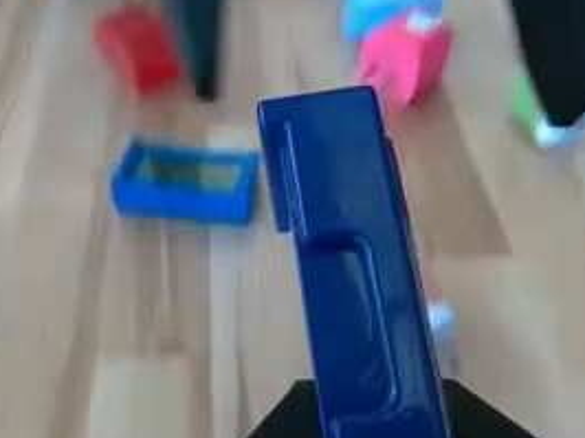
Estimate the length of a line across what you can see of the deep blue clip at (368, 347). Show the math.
Actual size ≈ 1.4 cm
Endpoints: (312, 356), (430, 339)
Size in pixels = √((430 - 312)² + (356 - 339)²) = 119 px
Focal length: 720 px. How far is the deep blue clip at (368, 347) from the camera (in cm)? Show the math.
Distance from the camera = focal length × actual size / size in pixels = 720 × 1.4 / 119 = 8.5 cm
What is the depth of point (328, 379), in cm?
8.1
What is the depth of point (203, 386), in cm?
26.5
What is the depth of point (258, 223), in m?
0.322
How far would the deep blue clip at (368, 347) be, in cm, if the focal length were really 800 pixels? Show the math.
Distance from the camera = focal length × actual size / size in pixels = 800 × 1.4 / 119 = 9.4 cm
